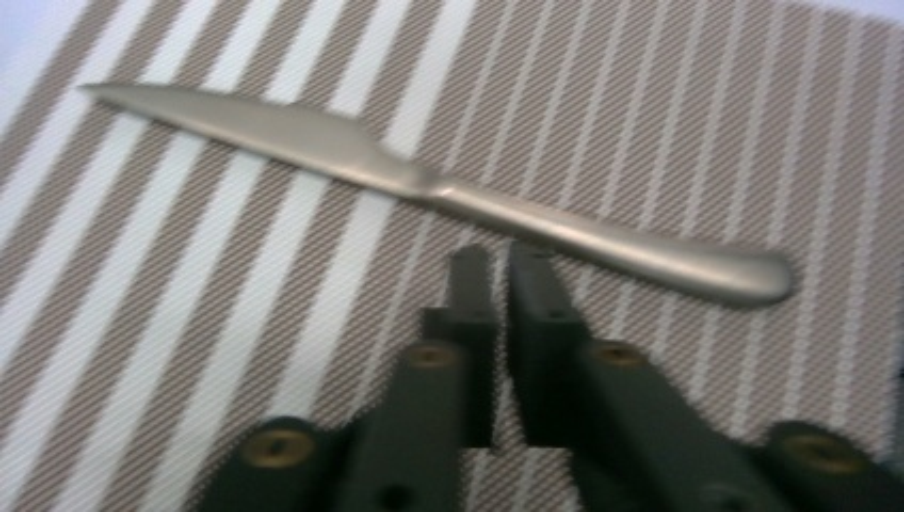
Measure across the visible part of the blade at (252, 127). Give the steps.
True span ≈ 1.6 cm
Edges: (247, 148), (260, 103)
Span in the image = sqrt((260 - 247)^2 + (148 - 103)^2) = 47 px
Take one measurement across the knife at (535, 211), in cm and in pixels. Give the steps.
True span ≈ 21.6 cm
Edges: (129, 85), (789, 291)
Span in the image = sqrt((789 - 129)^2 + (291 - 85)^2) = 691 px
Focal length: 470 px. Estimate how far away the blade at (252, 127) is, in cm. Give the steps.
Depth = focal length * true span / span in the image = 470 * 1.6 / 47 = 16.0 cm
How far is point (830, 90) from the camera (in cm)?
15.2
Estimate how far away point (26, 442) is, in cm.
13.0
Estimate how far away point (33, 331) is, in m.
0.14
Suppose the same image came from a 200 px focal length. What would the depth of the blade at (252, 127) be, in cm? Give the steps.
Depth = focal length * true span / span in the image = 200 * 1.6 / 47 = 6.8 cm
